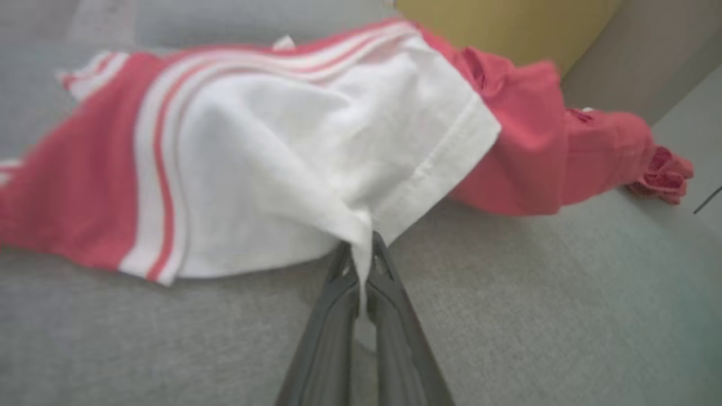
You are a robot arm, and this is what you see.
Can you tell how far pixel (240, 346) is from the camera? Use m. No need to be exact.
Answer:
0.09 metres
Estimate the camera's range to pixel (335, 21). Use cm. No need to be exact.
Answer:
46 centimetres
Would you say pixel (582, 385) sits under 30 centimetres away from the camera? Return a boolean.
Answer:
true
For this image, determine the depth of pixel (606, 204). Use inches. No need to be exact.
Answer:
10 inches
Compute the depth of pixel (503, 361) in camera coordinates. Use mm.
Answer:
121 millimetres
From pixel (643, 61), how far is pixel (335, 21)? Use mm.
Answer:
675 millimetres
